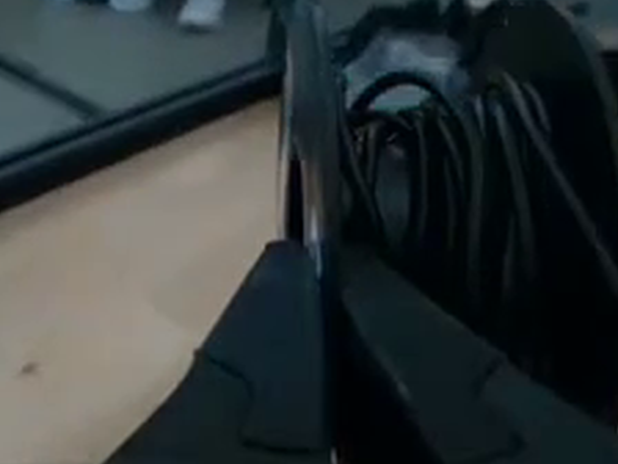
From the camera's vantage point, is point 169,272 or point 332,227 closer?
point 332,227

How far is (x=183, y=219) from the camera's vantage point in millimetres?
424

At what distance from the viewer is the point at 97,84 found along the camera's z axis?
2344mm

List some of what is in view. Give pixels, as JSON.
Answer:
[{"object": "wound cord", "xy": [464, 194]}]

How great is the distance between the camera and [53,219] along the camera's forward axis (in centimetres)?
40.8

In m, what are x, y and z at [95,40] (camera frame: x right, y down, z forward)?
(-0.643, -0.573, 2.599)

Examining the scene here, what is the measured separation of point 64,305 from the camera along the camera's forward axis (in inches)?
14.13

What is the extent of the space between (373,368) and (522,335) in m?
0.060

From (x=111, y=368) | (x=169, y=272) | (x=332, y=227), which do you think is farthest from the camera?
(x=169, y=272)

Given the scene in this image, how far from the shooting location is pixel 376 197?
13.5 cm

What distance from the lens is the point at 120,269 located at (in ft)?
1.264

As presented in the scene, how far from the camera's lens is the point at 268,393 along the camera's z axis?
0.070 m

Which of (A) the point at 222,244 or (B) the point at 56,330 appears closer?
(B) the point at 56,330

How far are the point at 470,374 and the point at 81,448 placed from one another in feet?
0.820

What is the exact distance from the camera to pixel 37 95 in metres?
2.248

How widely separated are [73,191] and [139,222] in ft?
0.135

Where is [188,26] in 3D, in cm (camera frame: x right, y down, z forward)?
(-38.5, -65.4, 277.8)

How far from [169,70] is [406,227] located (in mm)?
2417
